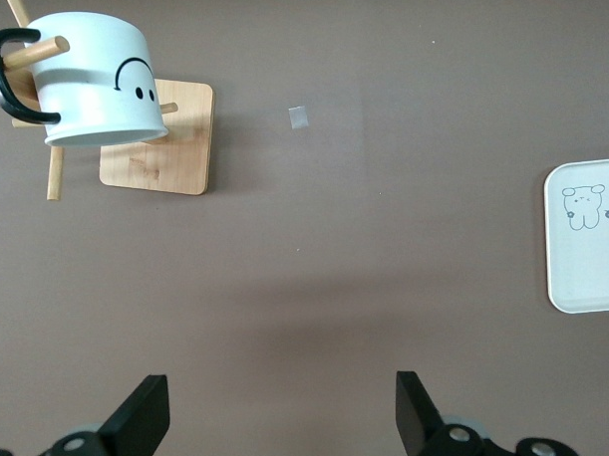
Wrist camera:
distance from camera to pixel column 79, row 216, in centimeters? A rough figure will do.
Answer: 59 cm or so.
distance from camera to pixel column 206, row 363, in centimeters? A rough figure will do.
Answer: 60 cm or so.
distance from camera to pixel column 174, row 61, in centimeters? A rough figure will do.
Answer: 57 cm or so.
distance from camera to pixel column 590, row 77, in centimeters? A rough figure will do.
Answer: 53 cm or so.
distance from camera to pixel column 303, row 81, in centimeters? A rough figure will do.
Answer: 56 cm or so.
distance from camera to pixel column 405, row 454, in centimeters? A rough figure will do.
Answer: 59 cm or so.
